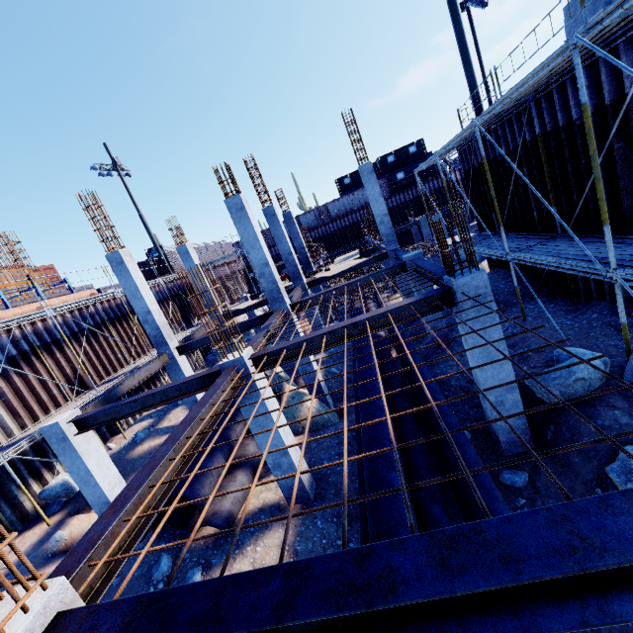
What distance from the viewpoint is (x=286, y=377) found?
551 inches

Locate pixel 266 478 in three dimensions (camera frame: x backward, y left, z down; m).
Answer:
(-9.19, 1.45, 4.69)

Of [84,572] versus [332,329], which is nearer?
[84,572]

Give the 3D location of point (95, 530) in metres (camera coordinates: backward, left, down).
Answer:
(-3.10, 2.16, 2.10)

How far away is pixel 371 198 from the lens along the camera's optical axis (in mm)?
14914

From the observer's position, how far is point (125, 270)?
11.7 m

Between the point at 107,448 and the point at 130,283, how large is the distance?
8.03 m

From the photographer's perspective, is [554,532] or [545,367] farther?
[545,367]

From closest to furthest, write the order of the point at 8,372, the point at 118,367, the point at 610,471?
the point at 610,471
the point at 8,372
the point at 118,367

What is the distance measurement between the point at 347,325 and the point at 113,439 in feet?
47.0

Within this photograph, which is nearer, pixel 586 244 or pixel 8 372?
pixel 586 244

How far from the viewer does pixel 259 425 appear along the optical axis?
279 inches

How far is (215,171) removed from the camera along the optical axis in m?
10.7

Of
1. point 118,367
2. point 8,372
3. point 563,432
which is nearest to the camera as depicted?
point 563,432

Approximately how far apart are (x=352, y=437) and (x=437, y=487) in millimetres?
3939

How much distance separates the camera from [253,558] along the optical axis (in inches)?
256

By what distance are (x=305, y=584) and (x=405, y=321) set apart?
16.6ft

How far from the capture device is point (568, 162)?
826 centimetres

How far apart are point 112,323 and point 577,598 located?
20.6 metres

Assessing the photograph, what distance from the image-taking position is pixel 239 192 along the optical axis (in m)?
10.9

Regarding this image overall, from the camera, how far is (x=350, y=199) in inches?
1591

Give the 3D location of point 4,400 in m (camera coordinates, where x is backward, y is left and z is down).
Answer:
(-11.77, 11.61, 3.11)

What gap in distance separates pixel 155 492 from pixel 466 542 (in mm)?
3613
